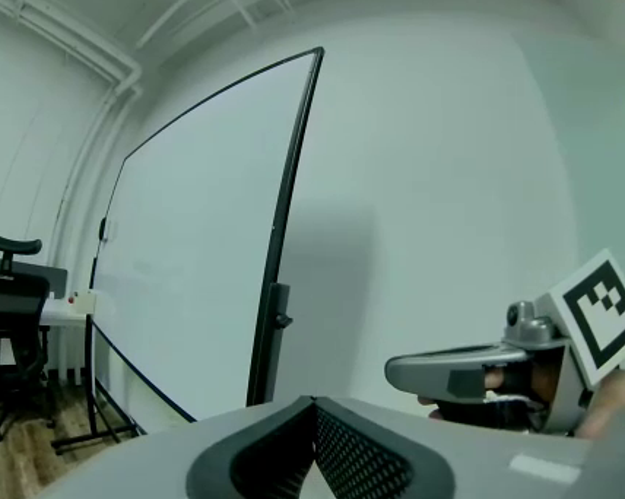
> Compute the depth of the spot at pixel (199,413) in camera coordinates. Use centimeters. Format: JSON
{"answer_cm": 33.5}
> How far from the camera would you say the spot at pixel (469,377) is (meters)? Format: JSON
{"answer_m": 0.118}
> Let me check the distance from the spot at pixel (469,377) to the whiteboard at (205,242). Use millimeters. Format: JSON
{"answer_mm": 474}
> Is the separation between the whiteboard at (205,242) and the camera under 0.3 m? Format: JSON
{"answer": false}
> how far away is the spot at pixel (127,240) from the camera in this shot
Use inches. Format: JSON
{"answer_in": 26.8}
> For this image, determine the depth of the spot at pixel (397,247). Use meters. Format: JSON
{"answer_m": 0.668}
